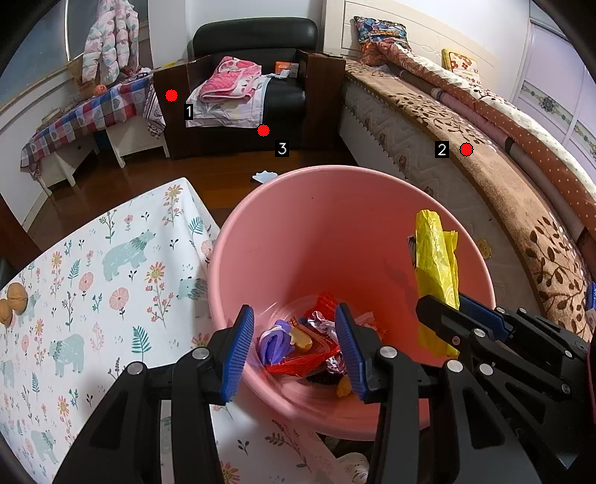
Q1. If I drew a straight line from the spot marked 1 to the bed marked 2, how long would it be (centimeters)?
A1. 118.5 centimeters

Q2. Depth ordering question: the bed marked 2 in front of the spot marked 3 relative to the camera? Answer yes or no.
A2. yes

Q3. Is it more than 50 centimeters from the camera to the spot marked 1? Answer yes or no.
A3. yes

